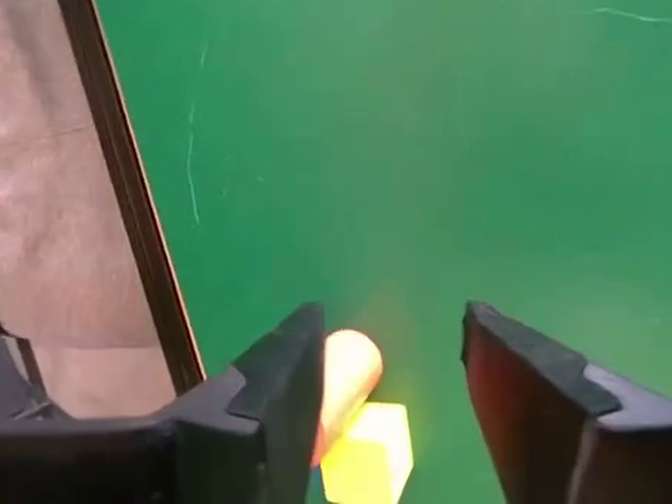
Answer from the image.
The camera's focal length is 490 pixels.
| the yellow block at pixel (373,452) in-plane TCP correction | 0 inches left and 3 inches down |
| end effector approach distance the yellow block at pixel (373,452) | 2 inches |
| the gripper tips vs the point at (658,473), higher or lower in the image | higher |
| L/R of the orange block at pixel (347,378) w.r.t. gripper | left |
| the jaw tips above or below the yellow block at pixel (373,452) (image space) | above |
